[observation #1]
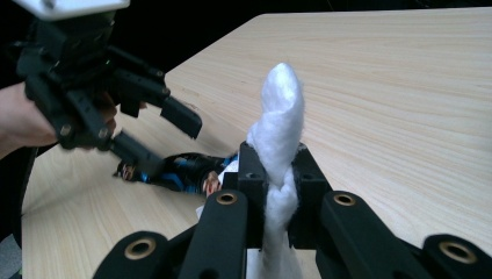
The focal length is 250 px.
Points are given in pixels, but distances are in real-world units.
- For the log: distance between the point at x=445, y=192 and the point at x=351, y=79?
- About 6.8 inches, straight-line.
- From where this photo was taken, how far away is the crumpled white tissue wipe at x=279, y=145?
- About 3.4 inches from the camera.
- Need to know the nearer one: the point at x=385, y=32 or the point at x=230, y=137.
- The point at x=230, y=137.
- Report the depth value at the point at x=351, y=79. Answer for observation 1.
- Depth: 12.2 inches.
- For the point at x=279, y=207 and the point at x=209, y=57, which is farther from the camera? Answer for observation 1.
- That's the point at x=209, y=57.
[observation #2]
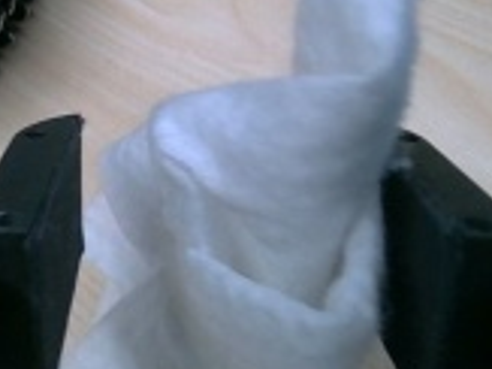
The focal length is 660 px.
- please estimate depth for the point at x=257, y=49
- Close to 7.1 inches.
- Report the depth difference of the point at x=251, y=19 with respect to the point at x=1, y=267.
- Something like 4.6 inches.
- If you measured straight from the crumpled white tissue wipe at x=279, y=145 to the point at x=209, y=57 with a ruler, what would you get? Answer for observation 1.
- I'd say 19.0 inches.
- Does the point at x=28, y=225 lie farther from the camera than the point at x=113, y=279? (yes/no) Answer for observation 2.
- no
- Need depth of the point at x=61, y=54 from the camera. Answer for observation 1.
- Close to 7.2 inches.
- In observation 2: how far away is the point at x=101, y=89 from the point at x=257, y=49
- Close to 1.8 inches.
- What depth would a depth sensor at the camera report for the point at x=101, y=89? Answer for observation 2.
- The depth is 7.0 inches.
